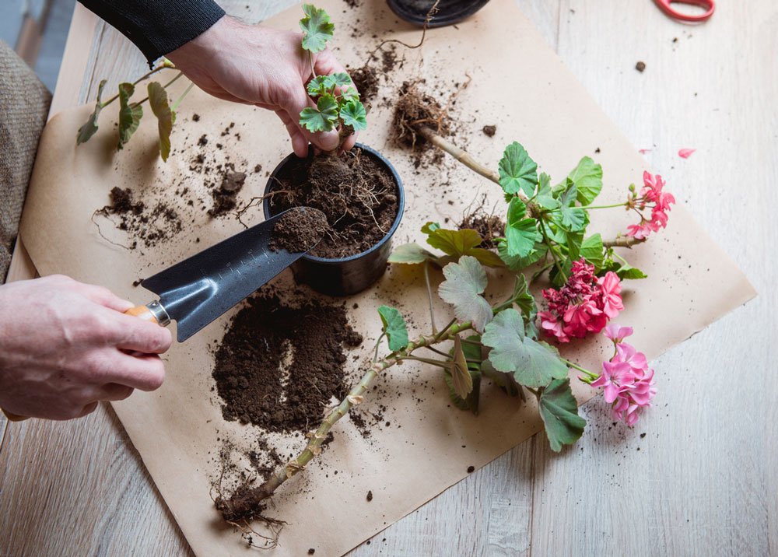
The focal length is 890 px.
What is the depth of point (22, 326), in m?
0.653
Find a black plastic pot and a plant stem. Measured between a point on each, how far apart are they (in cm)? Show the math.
Black plastic pot: pixel (351, 264), depth ~ 77.9 cm
Plant stem: pixel (348, 405), depth ~ 76.9 cm
Difference across the image ~ 12.1 cm
Depth difference = 77.9 - 76.9 = 1.0 cm
Distance = sqrt(difference across the image**2 + depth difference**2) = sqrt(12.1**2 + 1.0**2) = 12.1 cm
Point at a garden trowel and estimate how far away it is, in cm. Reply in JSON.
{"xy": [215, 278], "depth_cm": 75.6}
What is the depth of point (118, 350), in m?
0.682
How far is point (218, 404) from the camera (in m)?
0.822
